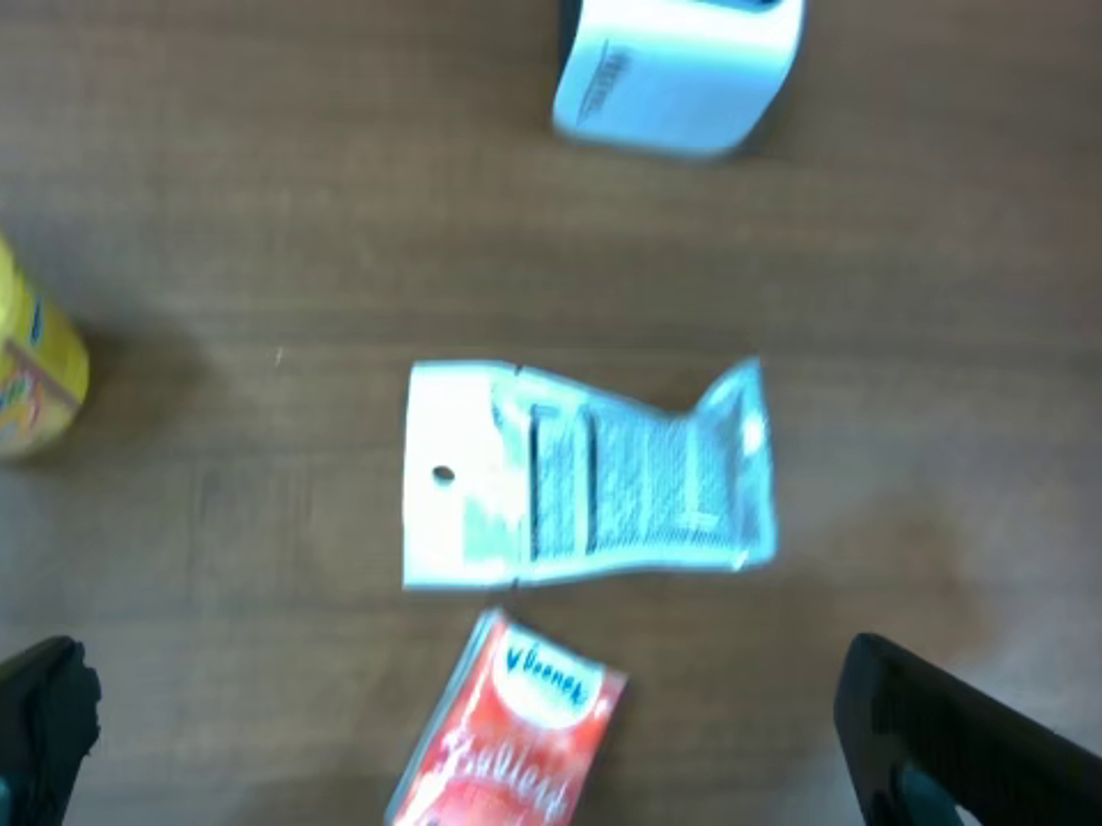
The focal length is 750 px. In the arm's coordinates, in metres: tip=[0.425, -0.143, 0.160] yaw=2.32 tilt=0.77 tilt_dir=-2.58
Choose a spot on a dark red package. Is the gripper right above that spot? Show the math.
Dark red package: pixel (520, 721)
Where the gripper would land: (376, 653)
Error right in the picture ≈ 0.043 m
Error up in the picture ≈ -0.020 m
Picture right, in the arm's axes = (cos(yaw), sin(yaw)) = (cos(2.32), sin(2.32)) = (-0.681, 0.732)
Picture up, in the arm's axes = (-sin(yaw), cos(yaw)) = (-0.732, -0.681)
Move = error right * picture right + error up * picture up = 0.043 * (-0.681, 0.732) + (-0.020) * (-0.732, -0.681) = (-0.015, 0.045) m
New position = tip + move = (0.425, -0.143) + (-0.015, 0.045) = (0.410, -0.098) m
Length of the move = sqrt((-0.015)^2 + 0.045^2) = 0.047 m
Lined up (within 0.02 m)? 0.047 >= 0.02, so no
